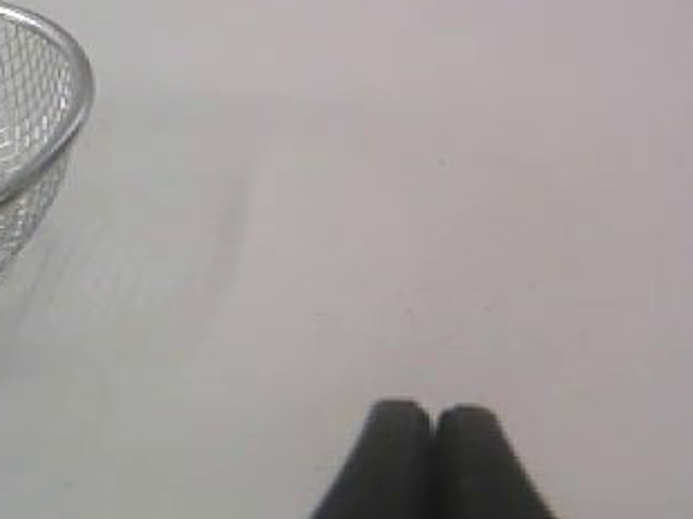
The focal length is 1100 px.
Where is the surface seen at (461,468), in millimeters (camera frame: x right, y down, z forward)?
(10, 19, 100)

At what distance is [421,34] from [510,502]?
1.389 feet

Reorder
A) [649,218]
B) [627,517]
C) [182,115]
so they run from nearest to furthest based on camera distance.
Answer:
[627,517]
[649,218]
[182,115]

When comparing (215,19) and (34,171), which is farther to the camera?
(215,19)

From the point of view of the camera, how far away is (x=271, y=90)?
0.472 meters

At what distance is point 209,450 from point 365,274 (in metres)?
0.084

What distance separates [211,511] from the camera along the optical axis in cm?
30.4

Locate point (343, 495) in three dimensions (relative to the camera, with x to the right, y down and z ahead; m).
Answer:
(0.000, 0.020, 0.094)

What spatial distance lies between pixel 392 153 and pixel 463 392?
0.129 m

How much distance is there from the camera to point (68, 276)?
15.36 inches

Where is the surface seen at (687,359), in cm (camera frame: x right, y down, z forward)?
(10.2, 3.0, 32.5)

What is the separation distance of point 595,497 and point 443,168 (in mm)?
159

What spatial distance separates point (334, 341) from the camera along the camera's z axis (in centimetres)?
34.8

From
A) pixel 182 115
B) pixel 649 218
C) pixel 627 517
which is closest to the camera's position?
pixel 627 517

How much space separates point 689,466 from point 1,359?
0.700ft

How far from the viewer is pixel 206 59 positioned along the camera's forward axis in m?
0.499

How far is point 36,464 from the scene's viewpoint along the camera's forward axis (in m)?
0.326

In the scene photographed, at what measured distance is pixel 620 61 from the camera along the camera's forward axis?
463 mm

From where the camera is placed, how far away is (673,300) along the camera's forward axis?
345 millimetres

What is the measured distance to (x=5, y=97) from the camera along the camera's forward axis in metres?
0.437

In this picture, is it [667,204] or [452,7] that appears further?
[452,7]

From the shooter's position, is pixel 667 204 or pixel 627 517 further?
pixel 667 204

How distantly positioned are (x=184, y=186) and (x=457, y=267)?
0.384ft
